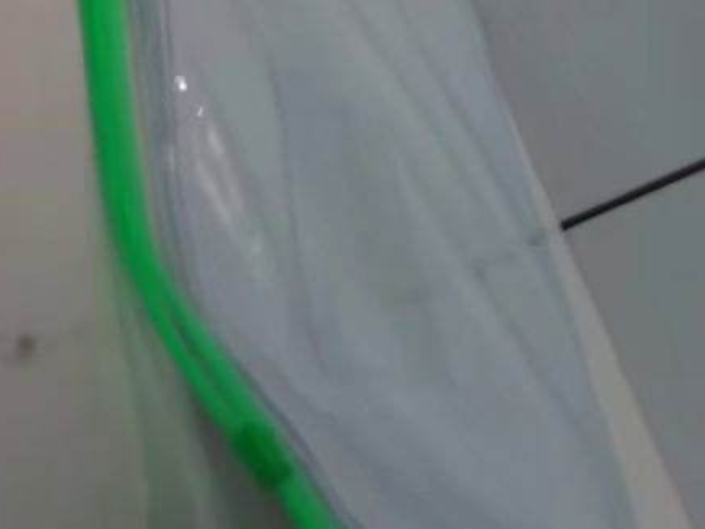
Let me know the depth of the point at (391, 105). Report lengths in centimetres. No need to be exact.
35 centimetres
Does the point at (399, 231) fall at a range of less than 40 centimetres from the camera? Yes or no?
Yes
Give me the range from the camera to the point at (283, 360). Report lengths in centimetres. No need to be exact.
25 centimetres
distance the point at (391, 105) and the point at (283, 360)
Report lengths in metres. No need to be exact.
0.14 metres
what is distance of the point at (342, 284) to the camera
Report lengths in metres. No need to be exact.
0.29 metres
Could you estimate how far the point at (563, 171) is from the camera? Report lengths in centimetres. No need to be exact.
44 centimetres
